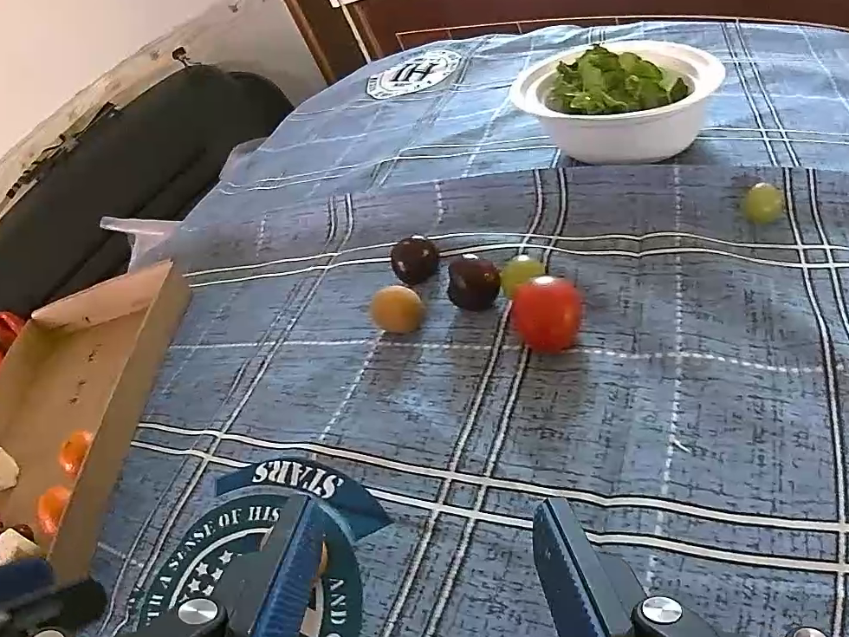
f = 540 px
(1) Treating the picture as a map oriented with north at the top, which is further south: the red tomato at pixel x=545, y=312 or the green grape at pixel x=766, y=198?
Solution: The red tomato.
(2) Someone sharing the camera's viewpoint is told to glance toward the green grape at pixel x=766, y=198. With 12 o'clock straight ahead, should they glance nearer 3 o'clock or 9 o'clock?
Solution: 3 o'clock.
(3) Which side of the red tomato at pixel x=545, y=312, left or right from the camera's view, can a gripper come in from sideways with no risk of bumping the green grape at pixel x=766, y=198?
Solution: Left.
